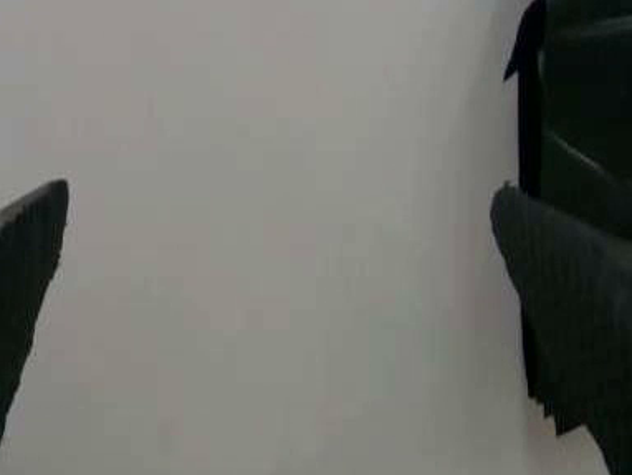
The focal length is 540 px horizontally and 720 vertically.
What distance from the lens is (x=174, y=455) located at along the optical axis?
60.2 cm

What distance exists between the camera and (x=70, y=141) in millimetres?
515

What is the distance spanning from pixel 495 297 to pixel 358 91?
0.202 meters

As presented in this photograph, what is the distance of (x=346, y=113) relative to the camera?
0.512 m

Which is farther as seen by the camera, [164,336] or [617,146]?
[164,336]

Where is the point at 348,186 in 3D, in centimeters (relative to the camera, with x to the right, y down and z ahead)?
(3.0, -3.7, 52.8)

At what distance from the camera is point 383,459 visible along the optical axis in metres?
0.601

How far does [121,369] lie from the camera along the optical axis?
0.576m

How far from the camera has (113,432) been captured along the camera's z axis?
595 mm

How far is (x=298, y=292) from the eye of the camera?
1.818 ft

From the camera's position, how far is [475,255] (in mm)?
546

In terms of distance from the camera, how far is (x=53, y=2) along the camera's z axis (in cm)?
48.2

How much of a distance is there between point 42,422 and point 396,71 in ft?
1.596

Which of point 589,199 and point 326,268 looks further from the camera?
point 326,268

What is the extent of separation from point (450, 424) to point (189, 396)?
0.906 ft

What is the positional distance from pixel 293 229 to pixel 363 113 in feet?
0.354

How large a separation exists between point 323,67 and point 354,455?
12.30 inches

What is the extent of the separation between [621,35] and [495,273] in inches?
7.48

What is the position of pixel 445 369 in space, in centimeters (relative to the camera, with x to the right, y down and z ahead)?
(12.9, 10.0, 57.5)

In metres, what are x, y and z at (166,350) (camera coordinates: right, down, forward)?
(-0.162, 0.092, 0.570)

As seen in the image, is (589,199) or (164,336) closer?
(589,199)
